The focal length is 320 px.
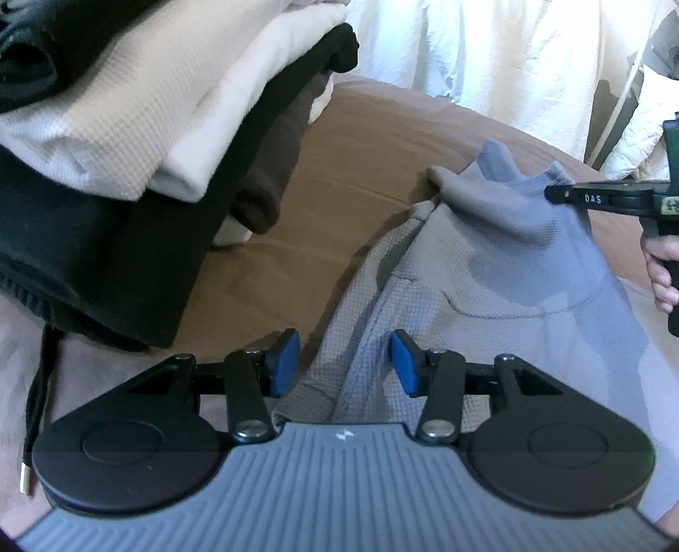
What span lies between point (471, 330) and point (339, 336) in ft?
0.249

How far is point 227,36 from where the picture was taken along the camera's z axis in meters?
0.109

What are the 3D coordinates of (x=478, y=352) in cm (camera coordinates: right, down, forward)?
(7.7, 4.3, 16.2)

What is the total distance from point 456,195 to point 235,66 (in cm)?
17.3

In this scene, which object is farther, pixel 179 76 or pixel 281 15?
pixel 281 15

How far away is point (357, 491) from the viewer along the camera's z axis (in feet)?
0.153

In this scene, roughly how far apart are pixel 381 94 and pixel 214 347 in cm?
39.2

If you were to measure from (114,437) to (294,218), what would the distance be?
18.7cm

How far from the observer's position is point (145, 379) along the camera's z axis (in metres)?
0.079

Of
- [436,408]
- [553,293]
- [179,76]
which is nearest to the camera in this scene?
[436,408]

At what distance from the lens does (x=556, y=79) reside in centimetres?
56.7

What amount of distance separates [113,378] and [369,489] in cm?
14.0

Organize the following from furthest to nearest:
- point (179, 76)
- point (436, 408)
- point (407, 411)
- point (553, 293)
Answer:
point (553, 293) → point (407, 411) → point (179, 76) → point (436, 408)

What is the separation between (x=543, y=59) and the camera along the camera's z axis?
1.782 ft

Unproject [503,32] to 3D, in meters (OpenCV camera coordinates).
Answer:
(0.387, -0.576, 0.511)

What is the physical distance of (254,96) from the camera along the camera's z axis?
5.76 inches

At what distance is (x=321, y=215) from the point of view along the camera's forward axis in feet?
0.745

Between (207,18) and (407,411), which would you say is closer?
(207,18)

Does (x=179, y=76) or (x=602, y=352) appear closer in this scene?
(x=179, y=76)

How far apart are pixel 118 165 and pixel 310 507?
4.38 inches

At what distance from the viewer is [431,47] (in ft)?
1.956

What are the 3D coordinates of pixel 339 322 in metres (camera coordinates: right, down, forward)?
(0.000, 0.023, 0.159)

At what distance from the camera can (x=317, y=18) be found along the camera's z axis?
192mm
